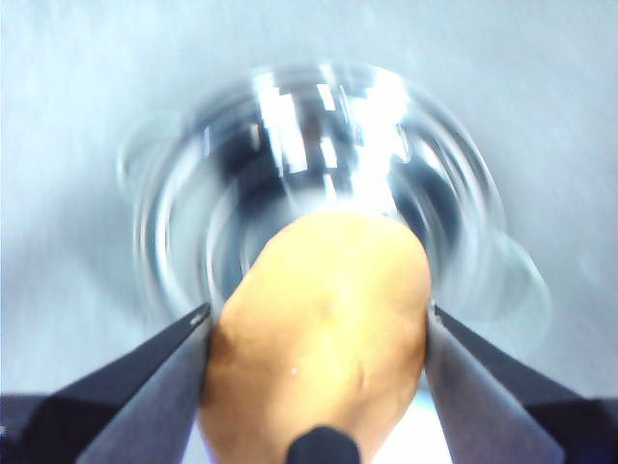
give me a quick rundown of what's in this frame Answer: A blurry, bright view looks down on a shiny round vessel sitting on a pale grey surface. A rounded orange-tan object is in front of it, close to the camera, with dark gripper parts coming in from the bottom corners.
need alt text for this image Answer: Blurred wrist-camera view of a rounded orange-tan object between gripper fingers, above a shiny round vessel on a pale surface.
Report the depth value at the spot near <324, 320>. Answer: approx. 100 mm
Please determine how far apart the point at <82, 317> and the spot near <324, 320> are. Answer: approx. 380 mm
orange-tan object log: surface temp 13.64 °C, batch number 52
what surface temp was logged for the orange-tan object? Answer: The logged surface temp is 13.64 °C.
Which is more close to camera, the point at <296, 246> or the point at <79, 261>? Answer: the point at <296, 246>
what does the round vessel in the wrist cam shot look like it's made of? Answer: It looks like shiny, reflective metal, probably stainless steel.
